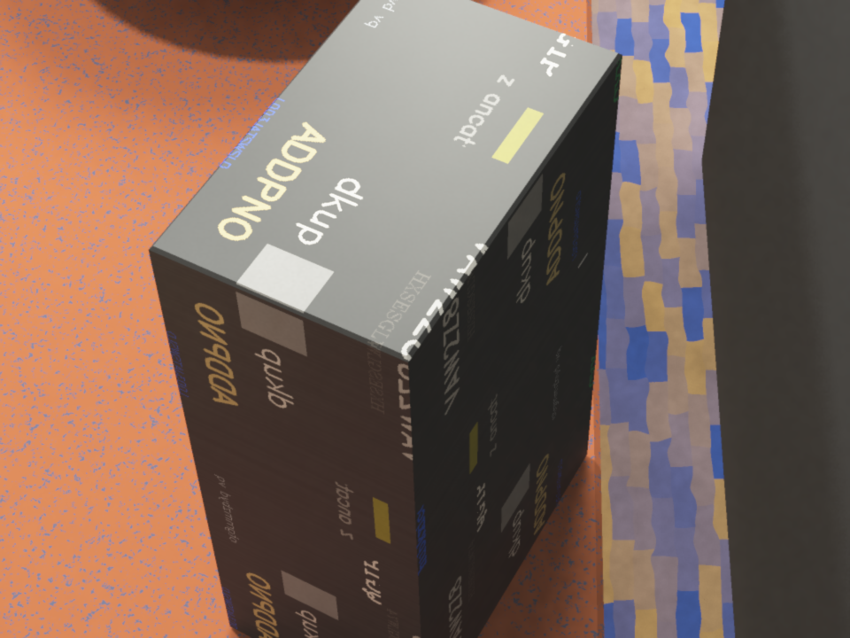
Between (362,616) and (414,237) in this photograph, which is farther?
(362,616)

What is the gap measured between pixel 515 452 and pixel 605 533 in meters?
0.995

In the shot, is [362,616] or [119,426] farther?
[119,426]

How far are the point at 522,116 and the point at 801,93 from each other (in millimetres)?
759

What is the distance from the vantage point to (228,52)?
637 mm

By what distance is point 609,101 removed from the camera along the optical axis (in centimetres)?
40.8

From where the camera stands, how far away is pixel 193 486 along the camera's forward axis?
1.721ft

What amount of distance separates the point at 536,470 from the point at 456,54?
12.6cm

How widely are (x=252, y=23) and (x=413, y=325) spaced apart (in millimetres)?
315

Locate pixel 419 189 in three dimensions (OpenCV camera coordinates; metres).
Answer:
(-0.001, -0.027, 0.378)

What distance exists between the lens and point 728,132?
1.480 m

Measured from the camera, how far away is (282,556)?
44.5 centimetres

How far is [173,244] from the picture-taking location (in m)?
0.370

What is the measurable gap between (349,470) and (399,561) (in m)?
0.032

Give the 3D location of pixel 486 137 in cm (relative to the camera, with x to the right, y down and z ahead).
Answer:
(1.3, -3.9, 38.7)

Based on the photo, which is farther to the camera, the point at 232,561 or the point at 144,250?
the point at 144,250

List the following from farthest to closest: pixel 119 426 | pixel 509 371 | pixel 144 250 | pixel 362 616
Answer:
pixel 144 250 > pixel 119 426 > pixel 362 616 > pixel 509 371

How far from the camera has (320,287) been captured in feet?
1.188

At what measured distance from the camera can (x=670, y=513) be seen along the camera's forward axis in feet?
4.727

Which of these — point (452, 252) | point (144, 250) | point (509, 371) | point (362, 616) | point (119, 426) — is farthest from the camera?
point (144, 250)

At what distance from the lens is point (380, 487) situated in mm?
394

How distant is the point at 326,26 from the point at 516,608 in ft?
0.797

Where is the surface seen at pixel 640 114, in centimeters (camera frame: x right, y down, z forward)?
(20.5, -19.4, 171.6)
